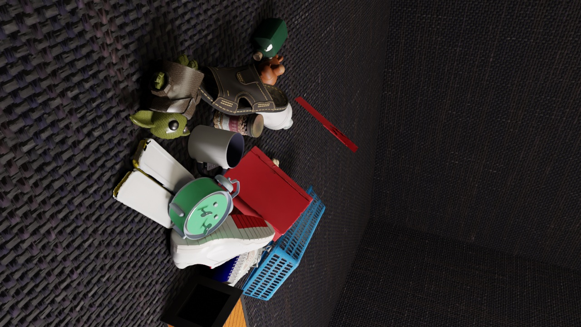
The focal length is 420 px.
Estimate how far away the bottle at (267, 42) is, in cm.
107.3
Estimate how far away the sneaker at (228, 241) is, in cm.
95.3
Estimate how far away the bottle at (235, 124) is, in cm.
97.4
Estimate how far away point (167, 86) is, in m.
0.72
